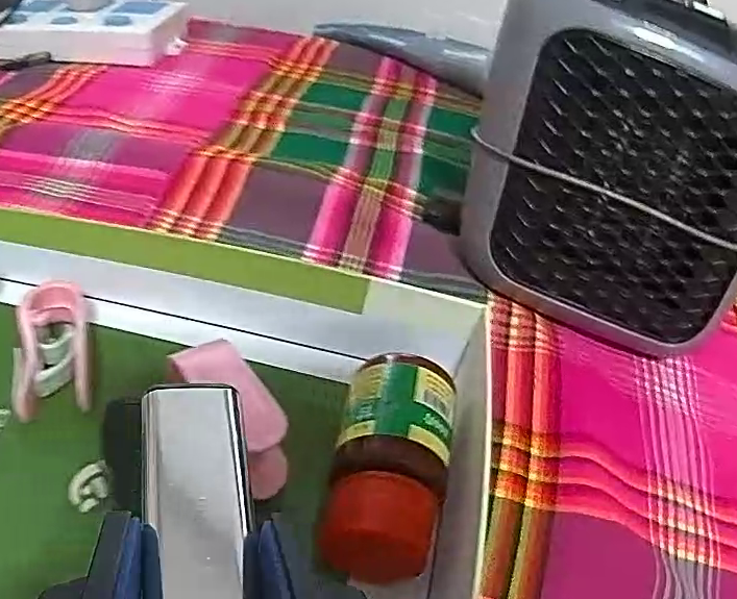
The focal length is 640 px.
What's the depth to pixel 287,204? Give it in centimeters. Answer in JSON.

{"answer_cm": 27.0}

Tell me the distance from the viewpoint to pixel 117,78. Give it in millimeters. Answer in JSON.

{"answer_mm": 357}

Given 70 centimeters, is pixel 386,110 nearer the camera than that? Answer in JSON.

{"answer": true}

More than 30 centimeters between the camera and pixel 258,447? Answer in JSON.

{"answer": false}

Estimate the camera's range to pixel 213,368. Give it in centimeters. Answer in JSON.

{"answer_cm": 17.1}

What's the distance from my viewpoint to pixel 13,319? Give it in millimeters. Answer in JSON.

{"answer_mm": 197}

